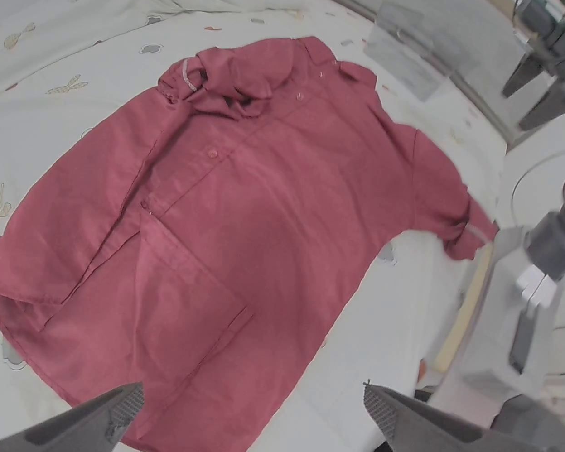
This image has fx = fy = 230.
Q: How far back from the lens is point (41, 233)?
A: In this image, the depth of point (41, 233) is roughly 177 mm.
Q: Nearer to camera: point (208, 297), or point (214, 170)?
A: Measured from the camera, the closer of point (208, 297) and point (214, 170) is point (208, 297).
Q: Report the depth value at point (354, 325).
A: Point (354, 325) is at a depth of 243 mm.
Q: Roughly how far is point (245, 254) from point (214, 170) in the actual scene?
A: Measured in 3D, the distance from point (245, 254) to point (214, 170) is 109 mm.
